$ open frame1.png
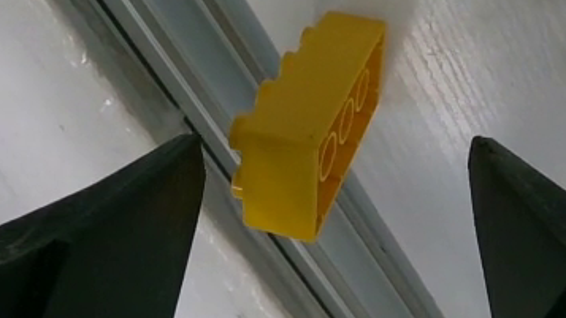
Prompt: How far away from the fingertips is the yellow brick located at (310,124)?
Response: 0.9 centimetres.

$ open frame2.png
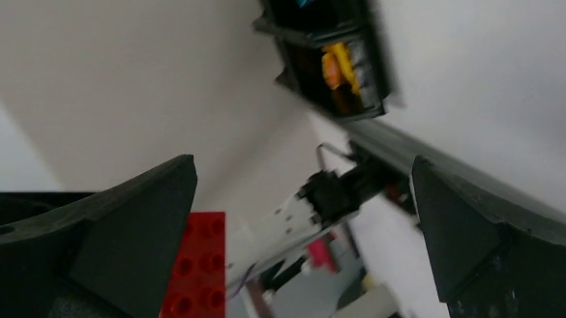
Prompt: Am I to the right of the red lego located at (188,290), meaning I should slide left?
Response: Yes.

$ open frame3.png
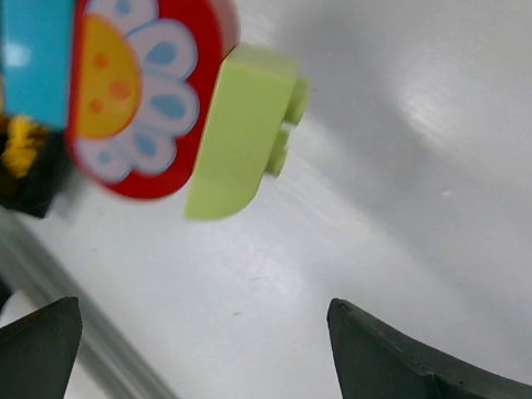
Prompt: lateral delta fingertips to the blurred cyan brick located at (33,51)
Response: Left 4.3 centimetres.

